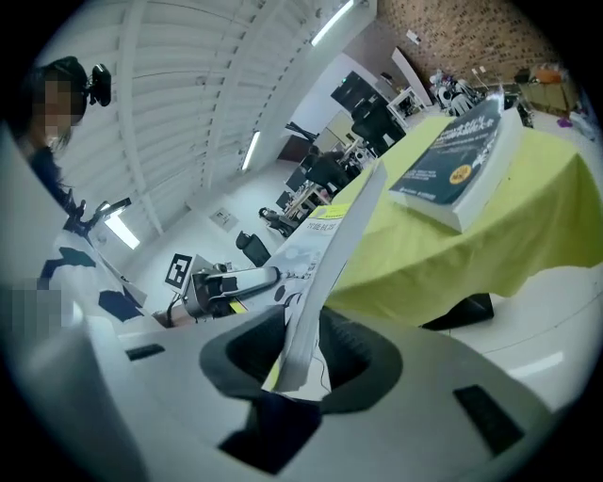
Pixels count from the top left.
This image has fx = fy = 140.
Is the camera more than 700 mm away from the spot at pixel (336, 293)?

No.

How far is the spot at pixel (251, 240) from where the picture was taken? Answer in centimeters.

About 177.5 cm.

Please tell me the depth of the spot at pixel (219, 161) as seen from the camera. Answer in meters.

About 3.084 m.

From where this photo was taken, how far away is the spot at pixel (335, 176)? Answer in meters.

About 2.067 m.

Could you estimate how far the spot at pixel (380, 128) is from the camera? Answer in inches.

About 53.9 in.

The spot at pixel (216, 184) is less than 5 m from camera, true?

Yes.

